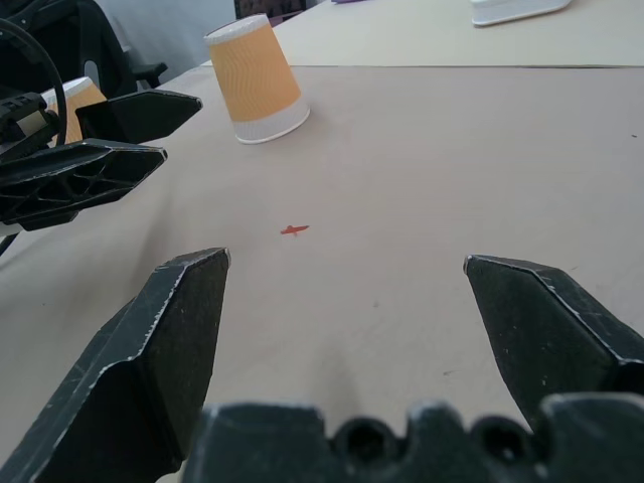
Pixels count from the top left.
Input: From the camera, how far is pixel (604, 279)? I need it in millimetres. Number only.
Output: 145
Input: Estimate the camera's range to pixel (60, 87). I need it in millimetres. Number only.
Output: 239
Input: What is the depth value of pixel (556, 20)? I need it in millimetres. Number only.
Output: 359
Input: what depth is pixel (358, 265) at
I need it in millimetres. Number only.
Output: 190
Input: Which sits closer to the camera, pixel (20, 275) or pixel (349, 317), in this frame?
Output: pixel (349, 317)
